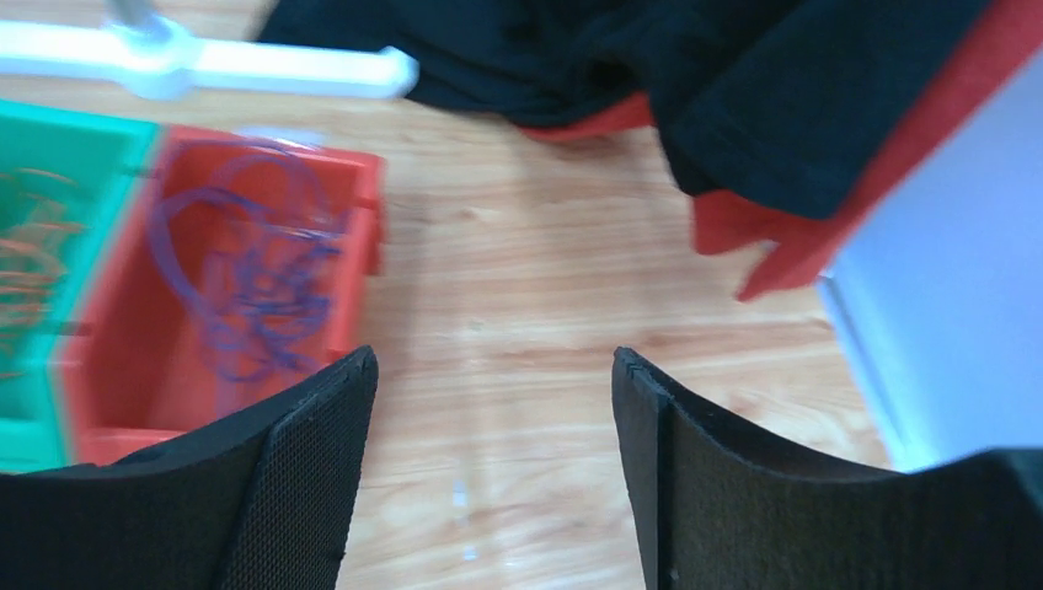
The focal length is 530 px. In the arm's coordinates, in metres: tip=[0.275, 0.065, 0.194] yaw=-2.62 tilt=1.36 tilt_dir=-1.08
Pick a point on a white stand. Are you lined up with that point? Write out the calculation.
White stand: pixel (150, 55)
Going straight down, the gripper lands at: (467, 472)
Gap right in the picture ≈ -0.237 m
Gap up in the picture ≈ 0.268 m
Picture right, in the arm's axes = (cos(yaw), sin(yaw)) = (cos(-2.62), sin(-2.62)) = (-0.867, -0.498)
Picture up, in the arm's axes = (-sin(yaw), cos(yaw)) = (0.498, -0.867)
Move = gap right · picture right + gap up · picture up = -0.237 · (-0.867, -0.498) + 0.268 · (0.498, -0.867) = (0.339, -0.114) m
Goal = tip + move = (0.275, 0.065) + (0.339, -0.114) = (0.614, -0.049) m
Distance to move = √(0.339² + (-0.114)²) = 0.358 m
Lined up (within 0.02 m)? 0.358 ≥ 0.02, so no
